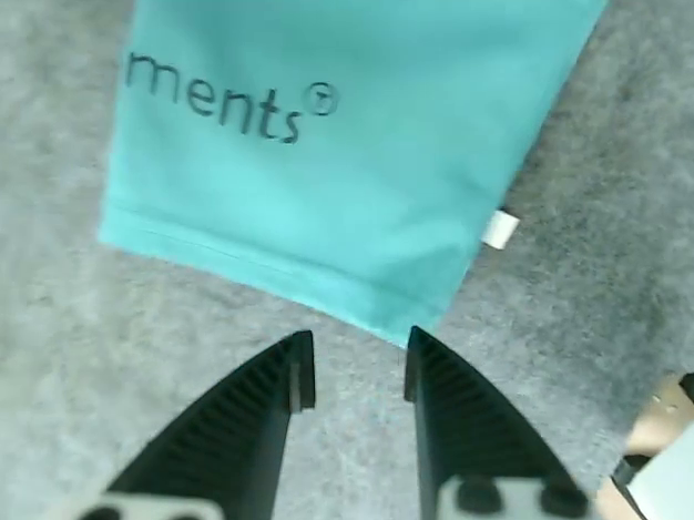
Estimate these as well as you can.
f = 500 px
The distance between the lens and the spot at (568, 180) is 7.5 in.
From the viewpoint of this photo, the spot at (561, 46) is 6.8 in away.
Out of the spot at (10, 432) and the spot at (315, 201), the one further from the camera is the spot at (10, 432).
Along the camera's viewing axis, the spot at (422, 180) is 7.5 in out.
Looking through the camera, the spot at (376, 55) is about 7.0 in away.
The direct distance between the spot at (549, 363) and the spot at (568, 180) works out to 3.1 in.
